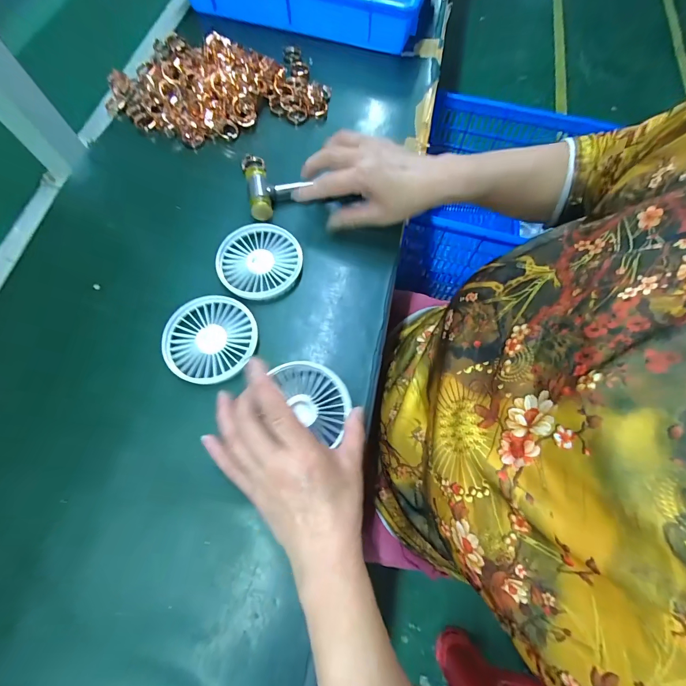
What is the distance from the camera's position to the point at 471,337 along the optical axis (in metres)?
0.254

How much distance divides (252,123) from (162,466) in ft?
1.332

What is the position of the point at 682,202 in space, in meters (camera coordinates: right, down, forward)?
(0.176, -0.073, 0.171)

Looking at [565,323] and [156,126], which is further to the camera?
[156,126]

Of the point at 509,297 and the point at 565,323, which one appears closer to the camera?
the point at 565,323

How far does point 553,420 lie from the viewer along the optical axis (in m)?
0.183

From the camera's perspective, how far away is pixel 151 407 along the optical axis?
0.315m

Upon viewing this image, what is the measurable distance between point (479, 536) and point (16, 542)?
358 mm

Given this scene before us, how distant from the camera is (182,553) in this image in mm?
275

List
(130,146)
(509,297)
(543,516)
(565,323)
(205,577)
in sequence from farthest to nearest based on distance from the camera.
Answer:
(130,146), (205,577), (509,297), (565,323), (543,516)

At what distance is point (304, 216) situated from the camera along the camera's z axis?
38.2cm

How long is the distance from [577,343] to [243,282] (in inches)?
11.62

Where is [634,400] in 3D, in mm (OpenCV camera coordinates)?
(132, 26, 150)

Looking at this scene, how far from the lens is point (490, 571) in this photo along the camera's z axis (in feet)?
0.654

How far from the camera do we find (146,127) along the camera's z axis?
42.2 centimetres

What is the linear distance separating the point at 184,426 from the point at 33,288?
223mm

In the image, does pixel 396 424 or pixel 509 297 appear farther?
pixel 396 424

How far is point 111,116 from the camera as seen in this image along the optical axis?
43.8 centimetres

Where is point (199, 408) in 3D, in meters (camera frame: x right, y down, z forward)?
(-0.134, 0.062, 0.315)

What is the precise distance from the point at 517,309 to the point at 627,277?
6.2 centimetres

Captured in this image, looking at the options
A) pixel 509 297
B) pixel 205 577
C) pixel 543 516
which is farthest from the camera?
pixel 205 577

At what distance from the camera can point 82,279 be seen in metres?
0.356

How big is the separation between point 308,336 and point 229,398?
9.9 cm
